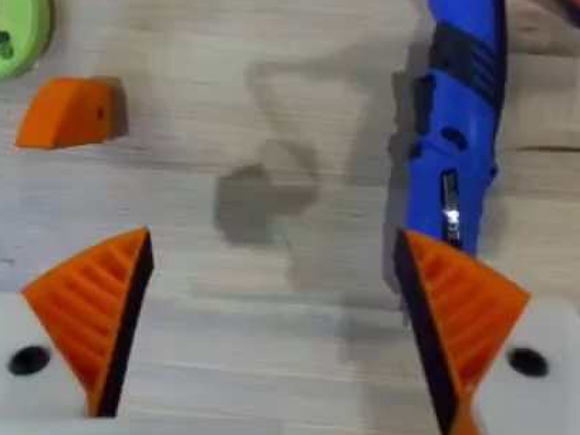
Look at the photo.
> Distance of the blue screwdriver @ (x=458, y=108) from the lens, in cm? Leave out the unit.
30.8
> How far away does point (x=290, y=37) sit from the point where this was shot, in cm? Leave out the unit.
33.7
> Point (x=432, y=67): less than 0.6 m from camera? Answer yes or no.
yes
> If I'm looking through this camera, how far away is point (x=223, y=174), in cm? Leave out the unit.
35.6
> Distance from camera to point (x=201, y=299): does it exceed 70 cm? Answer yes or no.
no
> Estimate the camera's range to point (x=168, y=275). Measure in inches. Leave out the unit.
14.6
